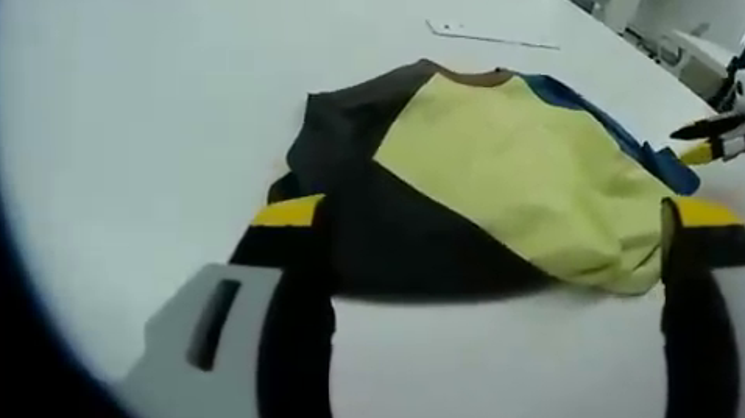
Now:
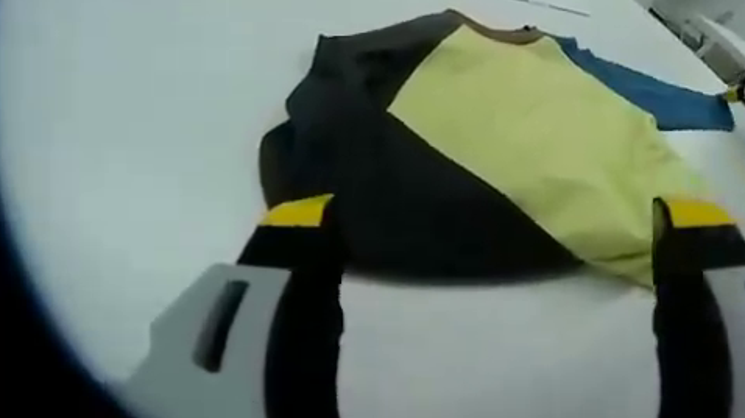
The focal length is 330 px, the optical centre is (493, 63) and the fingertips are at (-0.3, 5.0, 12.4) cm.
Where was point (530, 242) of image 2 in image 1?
[504, 265]
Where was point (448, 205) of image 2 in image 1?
[428, 237]
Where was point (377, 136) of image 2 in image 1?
[365, 181]
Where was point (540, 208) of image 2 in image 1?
[511, 233]
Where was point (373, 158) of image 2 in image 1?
[363, 200]
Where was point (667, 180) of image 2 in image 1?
[637, 201]
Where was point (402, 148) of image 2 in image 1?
[387, 191]
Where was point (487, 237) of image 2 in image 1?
[465, 261]
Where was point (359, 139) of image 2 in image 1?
[349, 185]
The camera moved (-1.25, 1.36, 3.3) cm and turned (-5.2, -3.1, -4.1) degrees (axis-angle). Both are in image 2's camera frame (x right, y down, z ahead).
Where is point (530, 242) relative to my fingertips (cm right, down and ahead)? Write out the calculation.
Same point in image 1: (504, 265)
Lens distortion: too large to triangulate
Estimated depth ≈ 16.9 cm
Right of the camera ≈ 2.1 cm
Down from the camera ≈ 10.3 cm
Offset = (right, down, depth) - fingertips = (2.1, 10.3, 16.9) - (-0.3, 5.0, 12.4) = (2.4, 5.3, 4.5) cm
Between the fingers? no
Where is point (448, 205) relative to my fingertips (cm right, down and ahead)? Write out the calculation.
Same point in image 1: (428, 237)
Lens distortion: too large to triangulate
Estimated depth ≈ 16.8 cm
Right of the camera ≈ -2.5 cm
Down from the camera ≈ 7.8 cm
Offset = (right, down, depth) - fingertips = (-2.5, 7.8, 16.8) - (-0.3, 5.0, 12.4) = (-2.2, 2.8, 4.4) cm
Between the fingers? no
